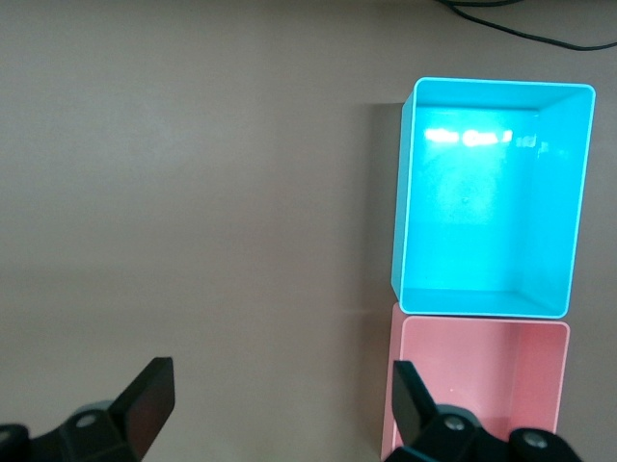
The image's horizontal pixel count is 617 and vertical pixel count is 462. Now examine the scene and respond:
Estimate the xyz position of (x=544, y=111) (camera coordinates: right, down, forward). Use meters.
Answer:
(0.364, -0.189, 0.576)

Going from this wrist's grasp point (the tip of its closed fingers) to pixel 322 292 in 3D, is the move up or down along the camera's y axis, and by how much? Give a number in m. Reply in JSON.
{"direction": "down", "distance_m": 0.040}

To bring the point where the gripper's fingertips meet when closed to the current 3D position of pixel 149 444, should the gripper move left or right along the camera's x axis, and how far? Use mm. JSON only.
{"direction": "left", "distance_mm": 45}

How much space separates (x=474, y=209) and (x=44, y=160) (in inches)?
27.49

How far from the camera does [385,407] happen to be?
0.646 m

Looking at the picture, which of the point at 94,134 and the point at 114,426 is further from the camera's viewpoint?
the point at 94,134

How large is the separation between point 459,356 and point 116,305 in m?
0.587

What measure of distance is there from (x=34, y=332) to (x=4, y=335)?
0.050m

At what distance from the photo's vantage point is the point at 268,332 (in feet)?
2.063

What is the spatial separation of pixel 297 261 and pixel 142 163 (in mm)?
295

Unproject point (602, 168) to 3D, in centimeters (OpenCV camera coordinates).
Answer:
(47.2, -10.3, 59.9)

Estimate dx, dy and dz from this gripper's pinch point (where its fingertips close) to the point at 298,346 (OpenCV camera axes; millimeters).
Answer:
(-10, 135, 469)

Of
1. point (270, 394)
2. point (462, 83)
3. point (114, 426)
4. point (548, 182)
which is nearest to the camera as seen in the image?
point (114, 426)

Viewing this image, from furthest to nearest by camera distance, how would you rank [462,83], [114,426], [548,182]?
[548,182] > [462,83] > [114,426]

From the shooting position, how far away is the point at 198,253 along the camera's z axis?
612 millimetres

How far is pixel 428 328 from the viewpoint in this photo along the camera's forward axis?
627 millimetres

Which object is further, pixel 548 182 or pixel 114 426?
pixel 548 182

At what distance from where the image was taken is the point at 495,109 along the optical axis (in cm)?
58.7

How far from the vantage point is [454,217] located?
607 millimetres

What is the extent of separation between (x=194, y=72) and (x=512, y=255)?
591 mm

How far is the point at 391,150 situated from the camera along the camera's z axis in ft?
1.949

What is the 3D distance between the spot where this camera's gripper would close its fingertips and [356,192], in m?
0.463

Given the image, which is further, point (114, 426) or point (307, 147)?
point (307, 147)

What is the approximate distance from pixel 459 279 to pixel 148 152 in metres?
0.546

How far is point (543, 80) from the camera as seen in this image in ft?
1.909

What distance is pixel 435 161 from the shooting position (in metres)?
0.596

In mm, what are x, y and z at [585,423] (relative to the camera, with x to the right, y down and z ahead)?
(484, 338, 651)
